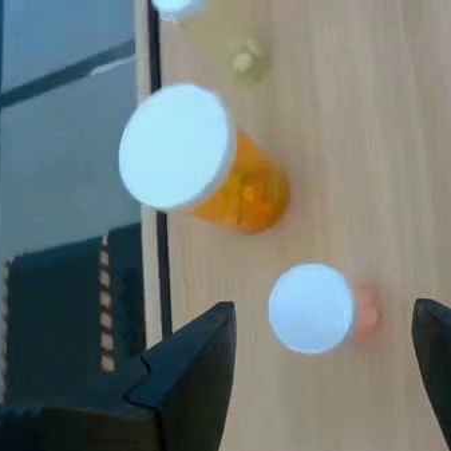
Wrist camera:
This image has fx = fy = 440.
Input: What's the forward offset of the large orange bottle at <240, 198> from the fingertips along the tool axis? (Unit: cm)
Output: around 6.7 centimetres
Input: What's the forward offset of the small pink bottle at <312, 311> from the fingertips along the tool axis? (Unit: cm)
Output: around 1.7 centimetres
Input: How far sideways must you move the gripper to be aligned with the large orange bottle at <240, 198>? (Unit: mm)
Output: left by 27 millimetres
